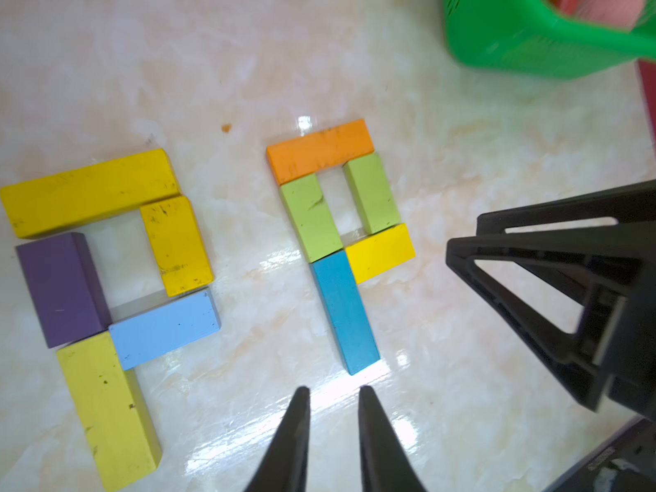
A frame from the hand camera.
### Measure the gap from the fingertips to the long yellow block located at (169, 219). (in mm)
158

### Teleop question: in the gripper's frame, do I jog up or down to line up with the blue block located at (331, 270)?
down

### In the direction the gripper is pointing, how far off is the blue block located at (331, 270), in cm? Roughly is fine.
12

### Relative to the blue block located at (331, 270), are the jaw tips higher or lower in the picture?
lower

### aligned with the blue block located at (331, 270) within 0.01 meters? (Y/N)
N

